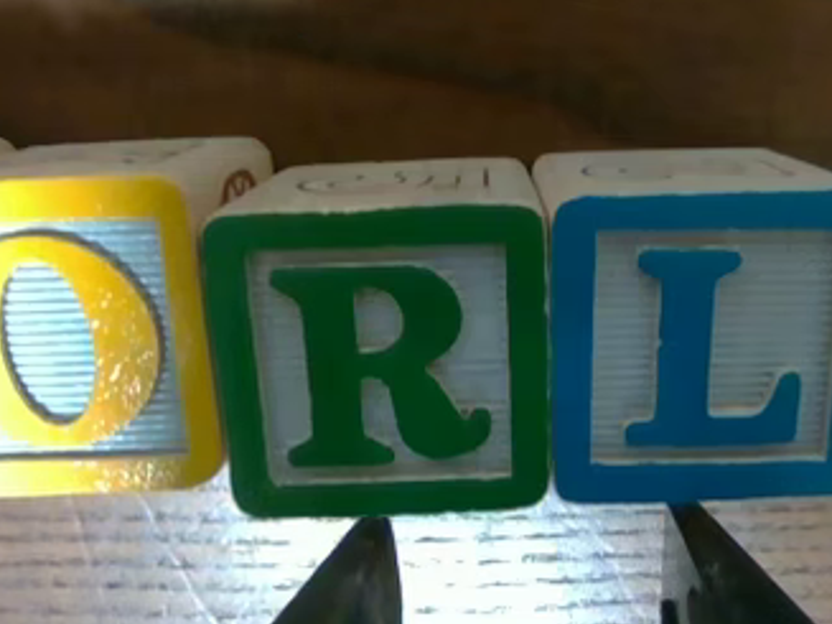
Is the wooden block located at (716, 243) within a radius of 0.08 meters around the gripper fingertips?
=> yep
